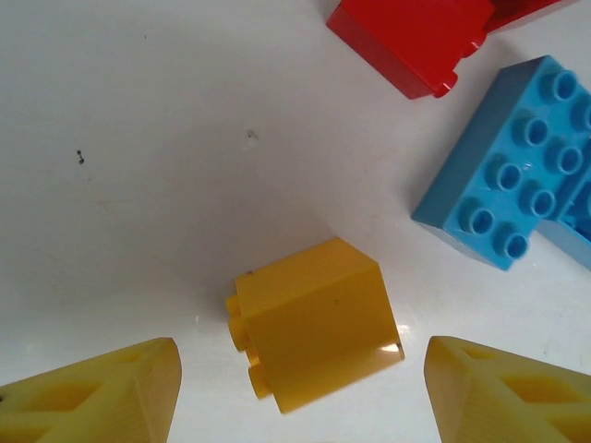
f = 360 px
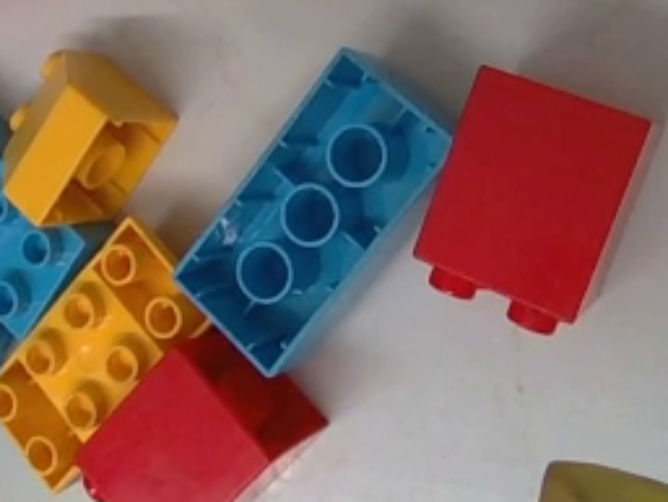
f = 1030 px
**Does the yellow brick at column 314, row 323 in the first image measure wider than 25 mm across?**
Yes.

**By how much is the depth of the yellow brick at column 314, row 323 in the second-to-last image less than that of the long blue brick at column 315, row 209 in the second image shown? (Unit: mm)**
120 mm.

